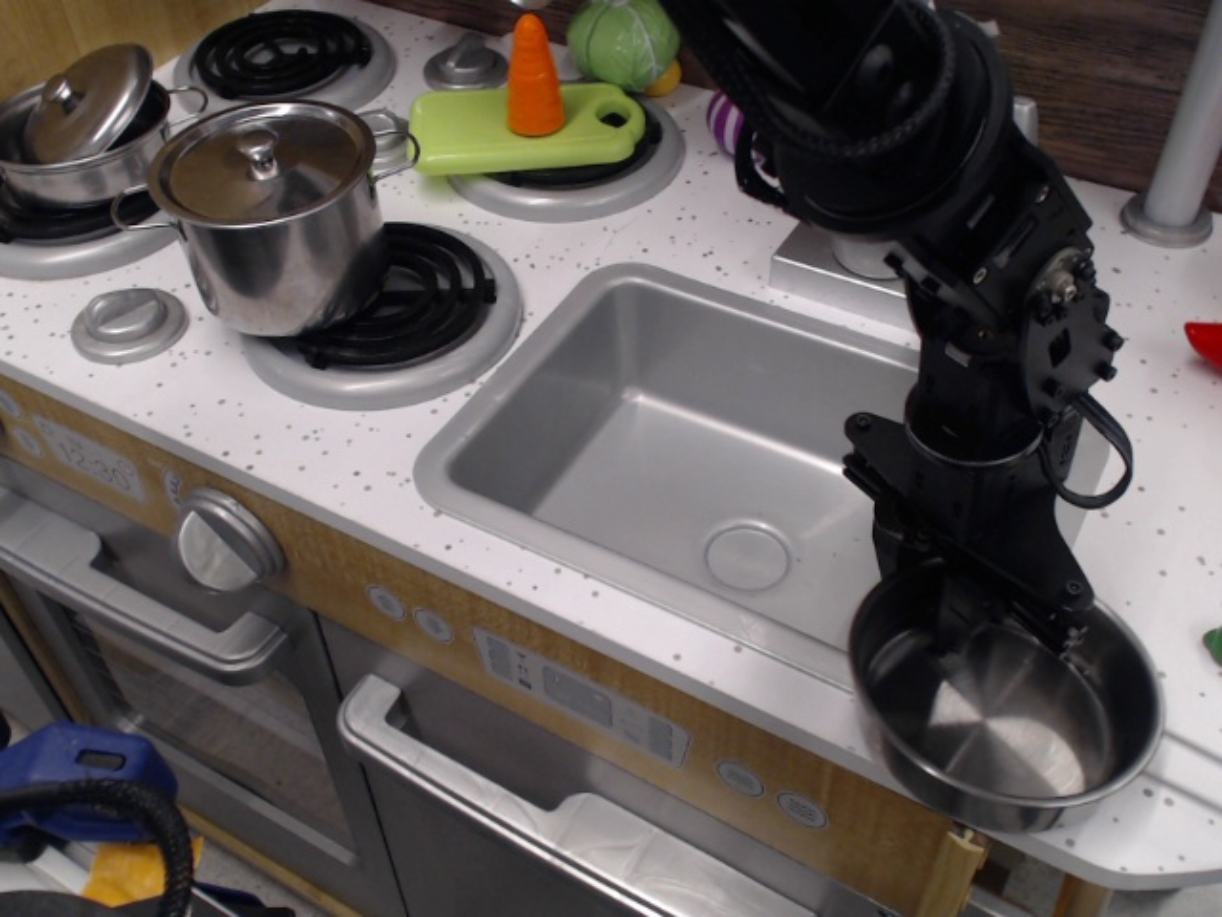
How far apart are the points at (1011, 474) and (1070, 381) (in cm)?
4.3
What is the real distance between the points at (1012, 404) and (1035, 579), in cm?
6.4
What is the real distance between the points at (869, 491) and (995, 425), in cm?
9.6
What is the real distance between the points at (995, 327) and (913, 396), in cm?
4.0
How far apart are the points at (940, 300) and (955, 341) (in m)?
0.021
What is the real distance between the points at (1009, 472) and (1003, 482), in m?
0.004
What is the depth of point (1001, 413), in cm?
32.9
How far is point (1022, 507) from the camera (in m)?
0.378
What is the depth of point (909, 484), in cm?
39.1
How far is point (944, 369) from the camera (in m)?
0.333
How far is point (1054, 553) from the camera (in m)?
0.365
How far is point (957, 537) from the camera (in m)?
0.374
